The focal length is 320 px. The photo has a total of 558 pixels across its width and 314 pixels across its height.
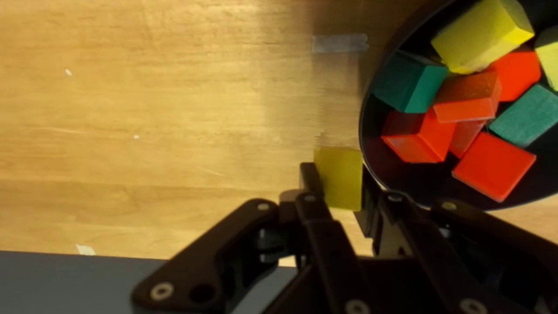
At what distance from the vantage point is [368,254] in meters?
0.401

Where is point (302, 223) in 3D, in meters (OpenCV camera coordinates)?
(0.007, 0.021, 0.104)

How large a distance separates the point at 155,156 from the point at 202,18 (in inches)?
5.99

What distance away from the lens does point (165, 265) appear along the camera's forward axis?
0.090 metres

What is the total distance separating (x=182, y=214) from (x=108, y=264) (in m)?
0.212

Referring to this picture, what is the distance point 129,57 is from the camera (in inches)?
10.14

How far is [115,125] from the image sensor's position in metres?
0.303

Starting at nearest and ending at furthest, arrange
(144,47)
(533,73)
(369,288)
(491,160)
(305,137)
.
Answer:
(369,288)
(533,73)
(491,160)
(144,47)
(305,137)

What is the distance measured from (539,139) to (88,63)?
348mm

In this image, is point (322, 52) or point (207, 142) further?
point (207, 142)

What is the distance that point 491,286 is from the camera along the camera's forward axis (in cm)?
10.5

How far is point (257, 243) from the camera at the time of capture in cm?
11.6

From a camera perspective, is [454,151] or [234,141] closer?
[454,151]

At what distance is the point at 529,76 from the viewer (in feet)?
0.693

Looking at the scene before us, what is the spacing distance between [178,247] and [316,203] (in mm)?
353

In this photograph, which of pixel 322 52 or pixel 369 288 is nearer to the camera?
pixel 369 288

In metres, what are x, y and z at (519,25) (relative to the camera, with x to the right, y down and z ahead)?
(0.135, -0.076, 0.181)

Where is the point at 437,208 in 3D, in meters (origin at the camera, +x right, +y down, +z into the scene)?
(0.061, 0.019, 0.125)

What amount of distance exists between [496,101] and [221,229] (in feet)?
0.629

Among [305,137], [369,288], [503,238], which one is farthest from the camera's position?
[305,137]

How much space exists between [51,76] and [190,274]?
275 mm

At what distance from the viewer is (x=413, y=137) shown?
220 millimetres

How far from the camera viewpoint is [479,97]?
0.194 meters
